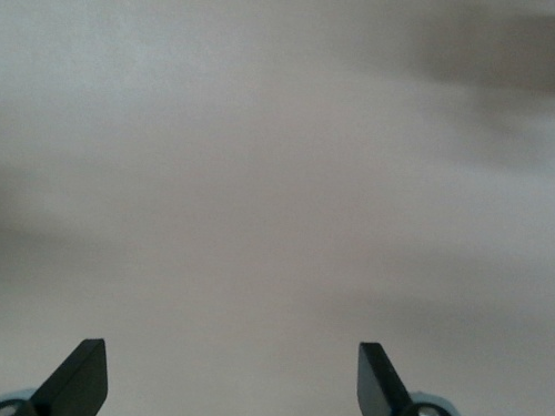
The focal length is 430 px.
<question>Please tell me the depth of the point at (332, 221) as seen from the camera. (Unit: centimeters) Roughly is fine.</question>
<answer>59 cm, roughly.</answer>
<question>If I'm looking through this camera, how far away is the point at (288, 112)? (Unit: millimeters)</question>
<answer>It's about 570 mm away.</answer>
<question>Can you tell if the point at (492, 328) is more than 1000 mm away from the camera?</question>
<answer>nope</answer>
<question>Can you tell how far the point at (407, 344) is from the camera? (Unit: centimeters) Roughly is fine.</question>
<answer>I'd estimate 62 cm.</answer>
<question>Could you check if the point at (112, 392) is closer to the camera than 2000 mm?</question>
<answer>yep</answer>
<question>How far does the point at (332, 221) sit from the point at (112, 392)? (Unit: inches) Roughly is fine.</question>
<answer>Close to 17 in.</answer>
